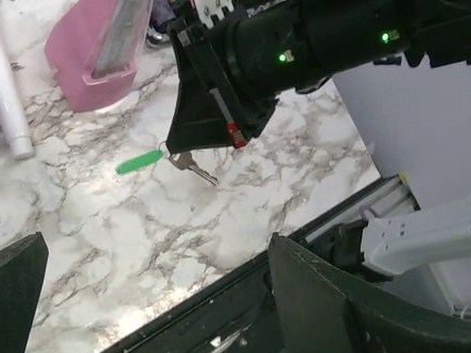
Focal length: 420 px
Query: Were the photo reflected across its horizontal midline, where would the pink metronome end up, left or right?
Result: left
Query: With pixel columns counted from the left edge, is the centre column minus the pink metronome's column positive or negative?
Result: positive
